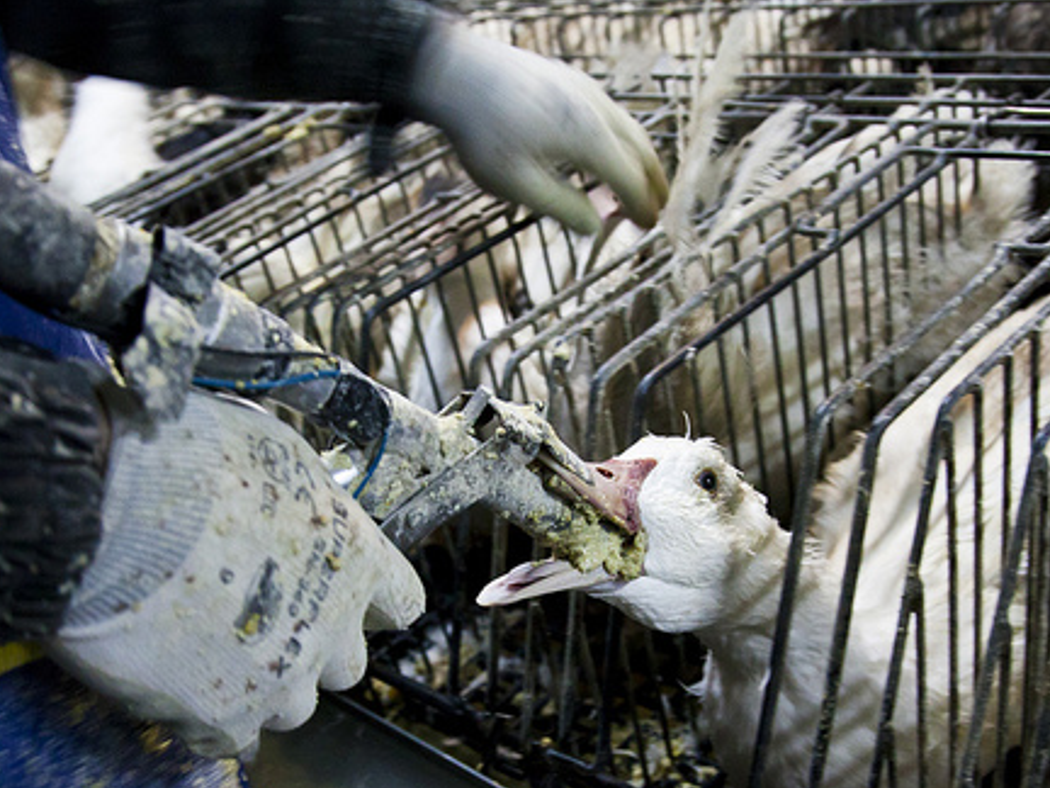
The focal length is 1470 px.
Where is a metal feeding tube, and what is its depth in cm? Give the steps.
Position in the image: (399, 434)
Opposite edges: (200, 317), (584, 516)
Apparent span = sqrt((584 - 200)**2 + (516 - 317)**2) = 433 px
Actual span ~ 17.4 cm
Distance = focal length * actual span / apparent span = 1470 * 17.4 / 433 = 59.1 cm
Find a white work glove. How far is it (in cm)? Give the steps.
Position in the image: (227, 580)
Opposite edges: (188, 745), (275, 419)
Apparent span = sqrt((275 - 188)**2 + (745 - 419)**2) = 337 px
Actual span ~ 11.7 cm
Distance = focal length * actual span / apparent span = 1470 * 11.7 / 337 = 51.0 cm
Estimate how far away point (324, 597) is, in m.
0.531
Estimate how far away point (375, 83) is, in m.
0.625
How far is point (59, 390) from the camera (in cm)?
47.8
